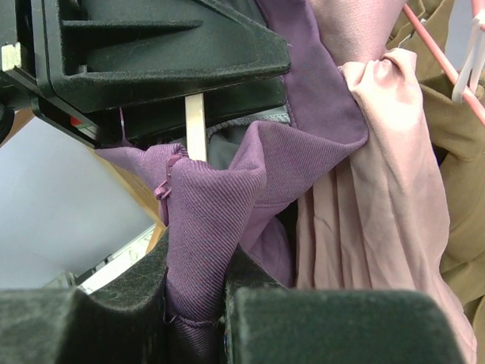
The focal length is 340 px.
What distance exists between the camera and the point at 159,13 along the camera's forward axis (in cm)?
12.5

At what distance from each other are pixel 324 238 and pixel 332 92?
0.074 meters

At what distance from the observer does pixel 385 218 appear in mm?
161

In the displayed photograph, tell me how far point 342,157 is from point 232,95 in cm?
5.5

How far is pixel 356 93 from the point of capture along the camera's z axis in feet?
0.519

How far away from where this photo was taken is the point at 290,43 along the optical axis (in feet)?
0.566

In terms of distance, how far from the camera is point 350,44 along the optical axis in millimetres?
165

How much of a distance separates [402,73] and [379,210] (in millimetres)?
64

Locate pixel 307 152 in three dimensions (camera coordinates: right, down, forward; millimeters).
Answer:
(25, -11, 134)

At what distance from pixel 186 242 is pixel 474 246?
0.263 m

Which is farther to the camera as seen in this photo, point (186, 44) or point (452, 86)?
point (452, 86)

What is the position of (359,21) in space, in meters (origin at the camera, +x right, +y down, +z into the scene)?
(0.053, -0.074, 0.162)

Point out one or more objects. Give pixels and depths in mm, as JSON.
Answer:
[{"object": "pink garment", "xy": [385, 192], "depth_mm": 159}]

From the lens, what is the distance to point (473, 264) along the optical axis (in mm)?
305

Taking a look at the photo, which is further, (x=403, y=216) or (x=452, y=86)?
(x=452, y=86)

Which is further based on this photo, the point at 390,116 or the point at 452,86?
the point at 452,86

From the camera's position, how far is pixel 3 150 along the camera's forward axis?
478 millimetres

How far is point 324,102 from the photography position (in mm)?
165
